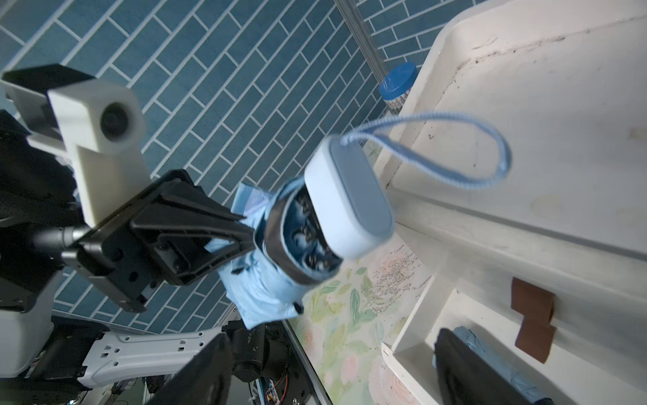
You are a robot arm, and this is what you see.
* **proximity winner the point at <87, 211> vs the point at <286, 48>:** point at <87, 211>
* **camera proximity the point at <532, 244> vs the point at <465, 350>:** point at <465, 350>
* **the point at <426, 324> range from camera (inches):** 13.2
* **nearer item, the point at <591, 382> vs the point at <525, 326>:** point at <525, 326>
